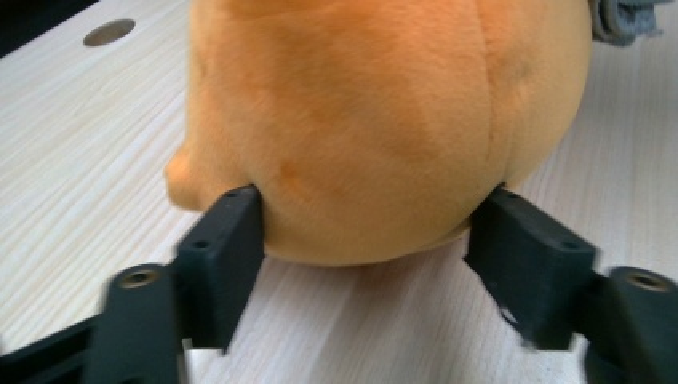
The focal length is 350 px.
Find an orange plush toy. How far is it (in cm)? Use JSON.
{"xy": [360, 120], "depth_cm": 7.4}
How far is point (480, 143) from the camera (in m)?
0.076
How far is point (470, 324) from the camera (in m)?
0.122
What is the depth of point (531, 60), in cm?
7.5
